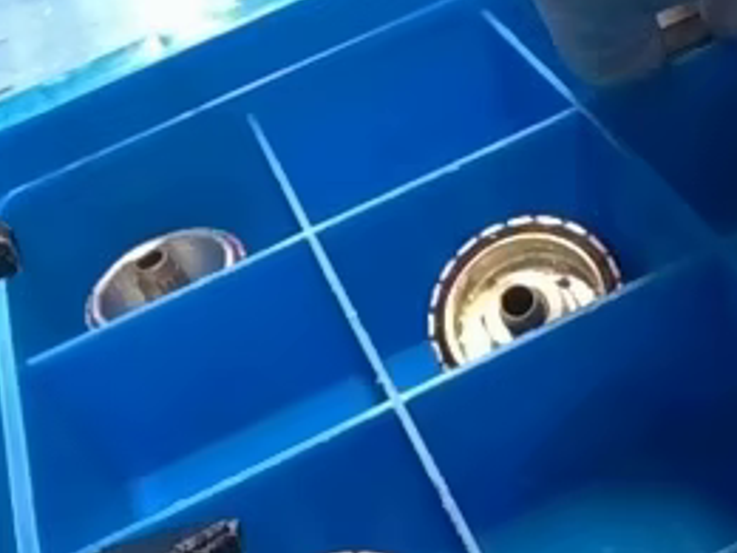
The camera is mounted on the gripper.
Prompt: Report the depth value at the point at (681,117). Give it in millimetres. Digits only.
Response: 211

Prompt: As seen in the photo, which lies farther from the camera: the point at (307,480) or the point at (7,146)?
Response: point at (7,146)

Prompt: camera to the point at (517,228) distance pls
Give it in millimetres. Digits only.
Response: 199

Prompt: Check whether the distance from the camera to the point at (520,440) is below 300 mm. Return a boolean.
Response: True

